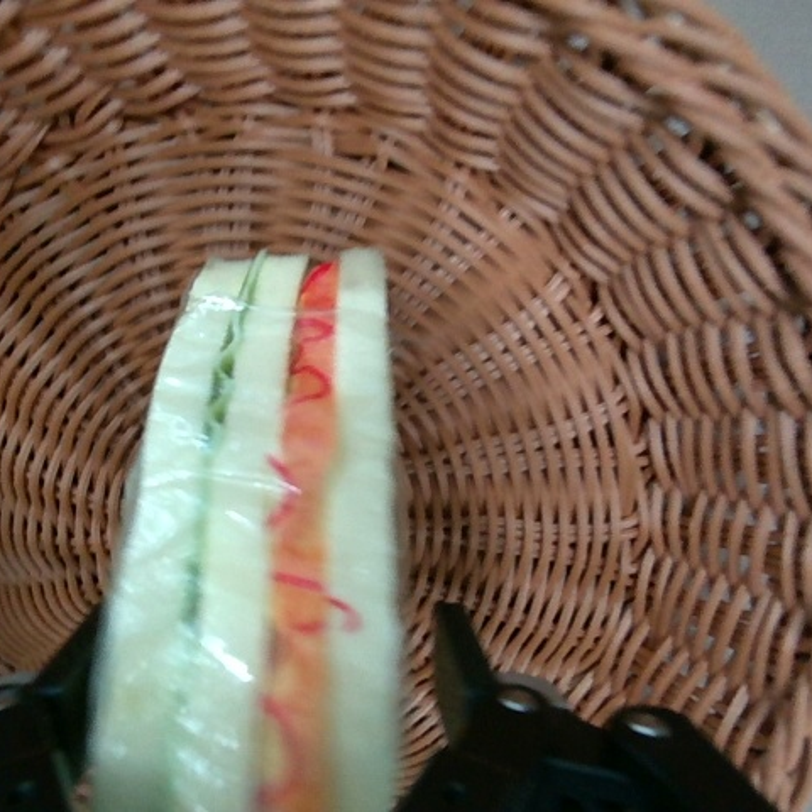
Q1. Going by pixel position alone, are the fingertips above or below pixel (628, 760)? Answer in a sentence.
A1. In the image, the fingertips are above pixel (628, 760).

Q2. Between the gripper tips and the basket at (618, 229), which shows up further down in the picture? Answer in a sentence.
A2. In the picture, the gripper tips appear further down.

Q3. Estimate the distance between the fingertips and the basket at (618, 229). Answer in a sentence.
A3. Distance from the claw tips to the basket at (618, 229) is estimated at 0.123 m.

